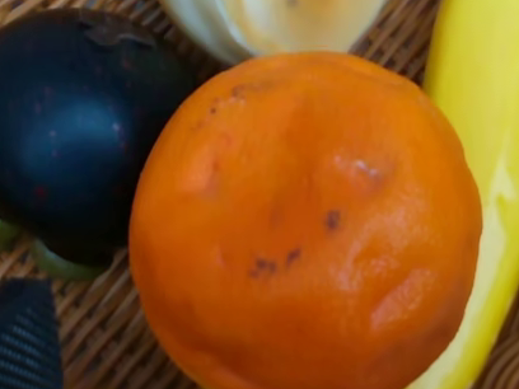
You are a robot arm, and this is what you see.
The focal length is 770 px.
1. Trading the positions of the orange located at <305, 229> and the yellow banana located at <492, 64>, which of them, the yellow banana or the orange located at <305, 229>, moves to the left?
the yellow banana
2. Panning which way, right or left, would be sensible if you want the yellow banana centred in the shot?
right
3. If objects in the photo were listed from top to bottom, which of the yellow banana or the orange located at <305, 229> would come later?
the orange
